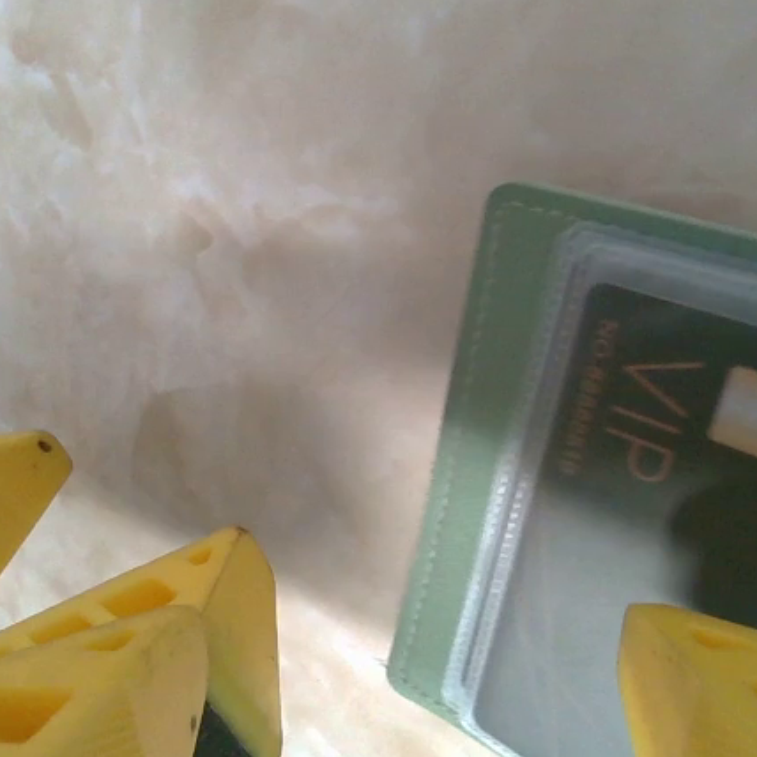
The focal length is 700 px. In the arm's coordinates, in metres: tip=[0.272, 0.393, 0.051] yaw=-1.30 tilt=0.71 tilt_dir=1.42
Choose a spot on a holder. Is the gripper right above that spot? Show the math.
Holder: pixel (467, 474)
Spot straight below the gripper: (525, 558)
Error right in the image ≈ -0.012 m
Error up in the image ≈ 0.012 m
Image right, in the arm's axes = (cos(yaw), sin(yaw)) = (cos(-1.30), sin(-1.30)) = (0.267, -0.964)
Image up, in the arm's axes = (-sin(yaw), cos(yaw)) = (0.964, 0.267)
Move = error right · image right + error up · image up = -0.012 · (0.267, -0.964) + 0.012 · (0.964, 0.267) = (0.008, 0.015) m
New position = tip + move = (0.272, 0.393) + (0.008, 0.015) = (0.280, 0.408) m
Length of the move = √(0.008² + 0.015²) = 0.017 m
Lined up (within 0.02 m)? 0.017 < 0.02, so yes
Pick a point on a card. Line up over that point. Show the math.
Card: pixel (692, 474)
Spot straight below the gripper: (525, 558)
Error right in the image ≈ 0.026 m
Error up in the image ≈ 0.021 m
Image right, in the arm's axes = (cos(yaw), sin(yaw)) = (cos(-1.30), sin(-1.30)) = (0.267, -0.964)
Image up, in the arm's axes = (-sin(yaw), cos(yaw)) = (0.964, 0.267)
Move = error right · image right + error up · image up = 0.026 · (0.267, -0.964) + 0.021 · (0.964, 0.267) = (0.027, -0.019) m
New position = tip + move = (0.272, 0.393) + (0.027, -0.019) = (0.299, 0.374) m
Length of the move = √(0.027² + (-0.019)²) = 0.033 m
Lined up before moving (within 0.02 m)? 0.033 ≥ 0.02, so no
